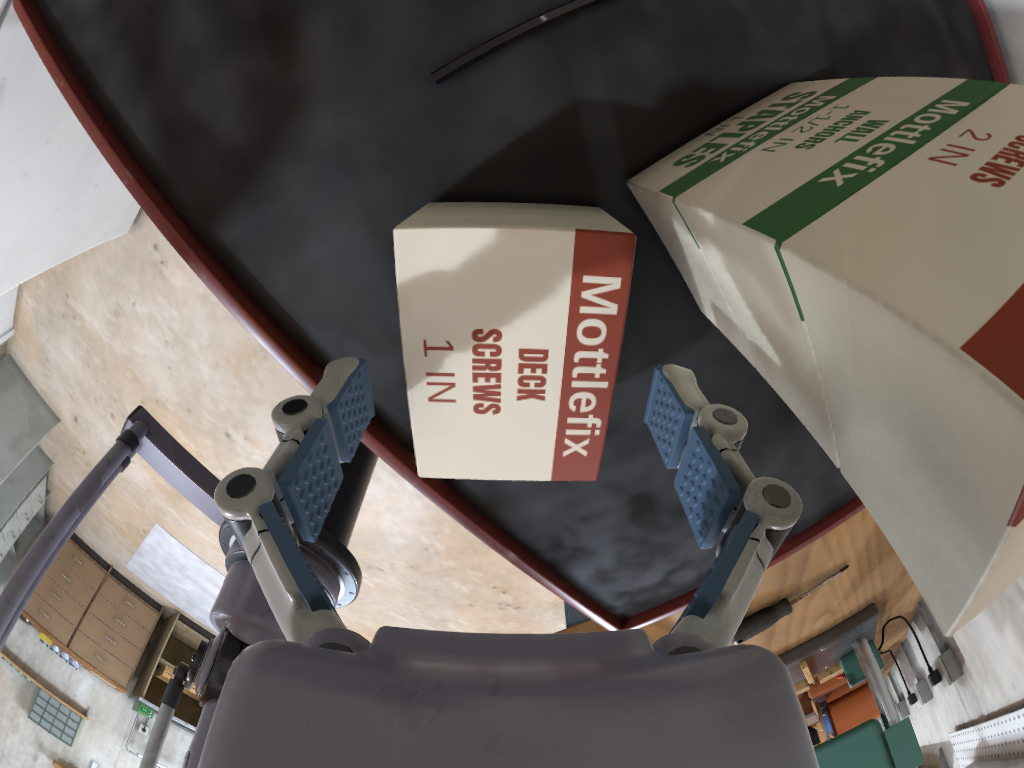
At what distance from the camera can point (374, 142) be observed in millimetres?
148

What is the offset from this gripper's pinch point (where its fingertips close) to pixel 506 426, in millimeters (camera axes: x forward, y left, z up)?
(10, 1, -10)

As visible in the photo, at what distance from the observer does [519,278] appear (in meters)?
0.123

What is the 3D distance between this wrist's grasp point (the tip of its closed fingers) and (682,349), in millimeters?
101

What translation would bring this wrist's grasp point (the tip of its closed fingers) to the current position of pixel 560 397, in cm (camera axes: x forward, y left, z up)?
(0.4, -1.7, 0.0)

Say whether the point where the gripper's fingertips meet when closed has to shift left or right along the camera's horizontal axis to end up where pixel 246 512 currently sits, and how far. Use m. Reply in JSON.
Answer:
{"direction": "left", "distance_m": 0.056}

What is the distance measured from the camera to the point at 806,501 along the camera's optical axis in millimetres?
257

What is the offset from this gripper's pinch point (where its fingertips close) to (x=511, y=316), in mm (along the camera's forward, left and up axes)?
(-11, 0, 25)

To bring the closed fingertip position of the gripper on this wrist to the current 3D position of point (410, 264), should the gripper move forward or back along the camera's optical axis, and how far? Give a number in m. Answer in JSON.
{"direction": "back", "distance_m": 0.020}

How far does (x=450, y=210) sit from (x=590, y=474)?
0.110 m

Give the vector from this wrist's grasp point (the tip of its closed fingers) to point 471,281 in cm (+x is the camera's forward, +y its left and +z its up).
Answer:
(-1.7, 1.1, 3.4)

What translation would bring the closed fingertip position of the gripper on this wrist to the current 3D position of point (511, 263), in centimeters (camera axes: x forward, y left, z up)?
(-2.0, 0.0, 3.9)

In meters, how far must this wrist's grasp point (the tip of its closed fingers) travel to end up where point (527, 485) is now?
0.113

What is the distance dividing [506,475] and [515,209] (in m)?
0.098

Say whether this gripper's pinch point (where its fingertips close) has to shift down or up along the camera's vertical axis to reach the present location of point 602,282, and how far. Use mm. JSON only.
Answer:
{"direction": "up", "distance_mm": 34}

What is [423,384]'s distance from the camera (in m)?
0.141

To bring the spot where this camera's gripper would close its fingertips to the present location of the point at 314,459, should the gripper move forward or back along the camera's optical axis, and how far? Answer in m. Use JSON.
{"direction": "back", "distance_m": 0.041}

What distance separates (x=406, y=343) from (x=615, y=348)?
0.066 metres

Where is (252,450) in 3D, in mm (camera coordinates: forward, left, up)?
(1483, 1022, -262)

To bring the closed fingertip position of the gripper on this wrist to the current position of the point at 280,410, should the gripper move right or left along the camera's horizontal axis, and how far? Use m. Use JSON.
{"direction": "left", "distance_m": 0.064}
